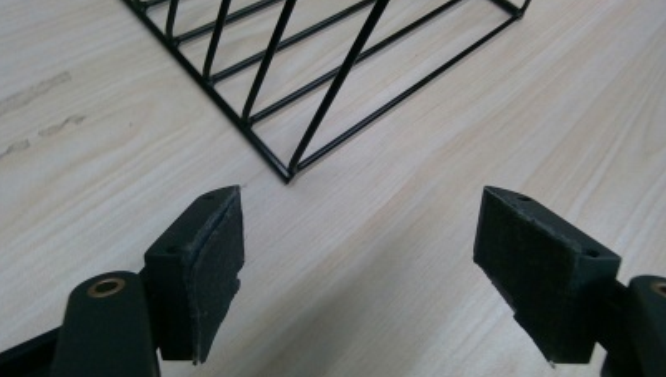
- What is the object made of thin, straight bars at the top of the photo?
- A wire rack
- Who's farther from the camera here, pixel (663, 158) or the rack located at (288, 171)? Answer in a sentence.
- Between the rack located at (288, 171) and pixel (663, 158), the one that lies farther from the camera is pixel (663, 158).
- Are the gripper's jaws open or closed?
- The gripper's jaws are open.
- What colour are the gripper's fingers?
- The gripper's fingers are black.
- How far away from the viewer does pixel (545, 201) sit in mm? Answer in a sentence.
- The range from the camera to pixel (545, 201) is 172 mm.
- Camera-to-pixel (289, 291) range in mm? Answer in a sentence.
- Looking through the camera, pixel (289, 291) is about 139 mm away.
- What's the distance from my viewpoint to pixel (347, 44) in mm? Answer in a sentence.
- From where the picture was taken, pixel (347, 44) is about 203 mm away.
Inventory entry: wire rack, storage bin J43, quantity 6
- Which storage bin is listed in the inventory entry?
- J43
